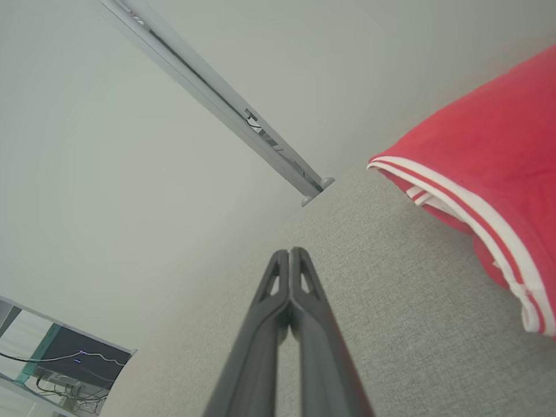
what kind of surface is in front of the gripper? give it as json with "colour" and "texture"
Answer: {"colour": "light grey", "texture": "fabric-like, finely speckled"}
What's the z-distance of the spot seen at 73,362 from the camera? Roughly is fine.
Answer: approximately 54 inches
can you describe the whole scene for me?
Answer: a grey gripper with its fingers together points out over a light grey, fabric-like surface. on the right there's a folded or bunched red cloth with white striped trim, and a metal post stands against a plain pale background. in the lower left corner you can see some cables and a dark object.
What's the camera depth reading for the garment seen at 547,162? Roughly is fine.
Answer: approximately 5 inches
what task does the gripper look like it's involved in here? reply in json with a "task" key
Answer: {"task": "probably handling or folding a piece of cloth"}
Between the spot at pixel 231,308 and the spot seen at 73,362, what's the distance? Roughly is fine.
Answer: approximately 59 inches
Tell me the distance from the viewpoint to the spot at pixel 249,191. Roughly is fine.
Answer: approximately 30 inches
